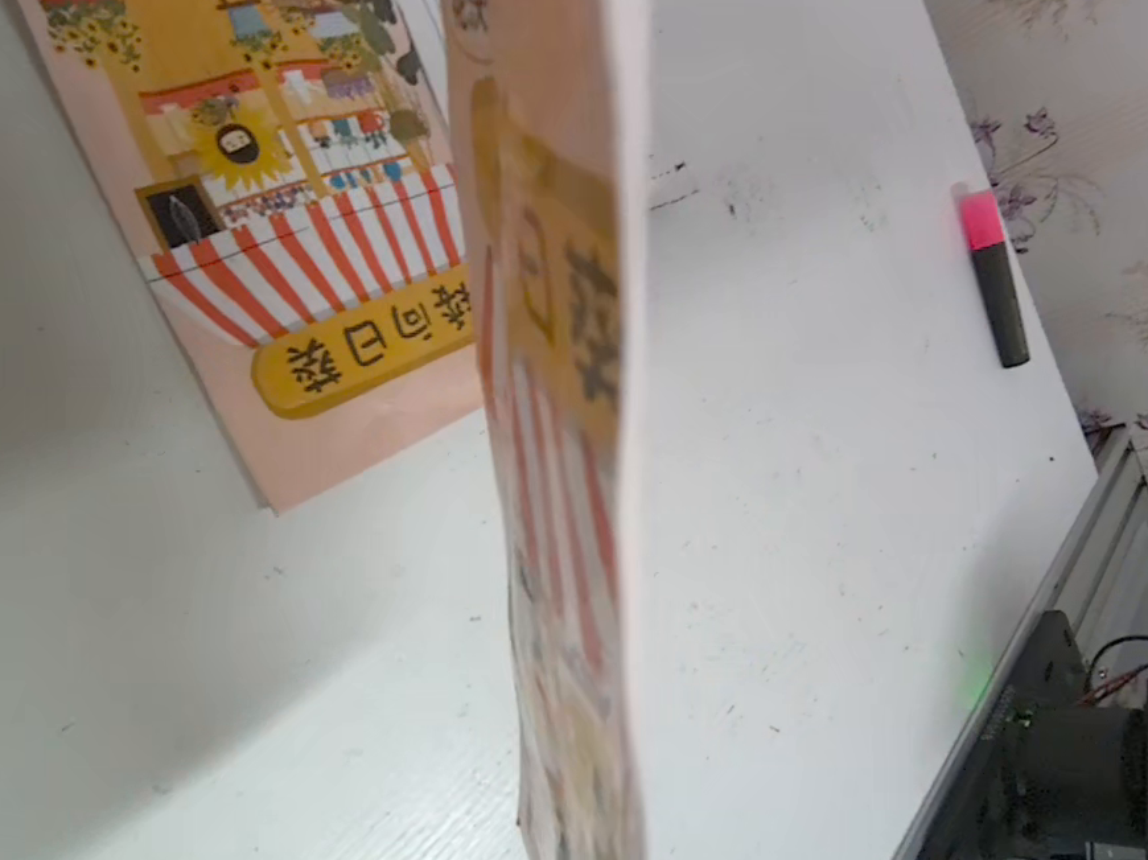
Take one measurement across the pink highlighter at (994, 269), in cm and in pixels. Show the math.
Physical size ≈ 10.6 cm
Edge pixels: (974, 193), (1019, 364)
Size in pixels = √((1019 - 974)² + (364 - 193)²) = 177 px
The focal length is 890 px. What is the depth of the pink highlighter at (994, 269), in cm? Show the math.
Distance from the camera = focal length × physical size / size in pixels = 890 × 10.6 / 177 = 53.3 cm
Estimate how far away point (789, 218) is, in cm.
43.3
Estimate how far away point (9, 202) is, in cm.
21.2
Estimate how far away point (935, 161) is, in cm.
55.4
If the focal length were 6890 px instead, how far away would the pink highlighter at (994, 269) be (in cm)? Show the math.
Distance from the camera = focal length × physical size / size in pixels = 6890 × 10.6 / 177 = 412.6 cm
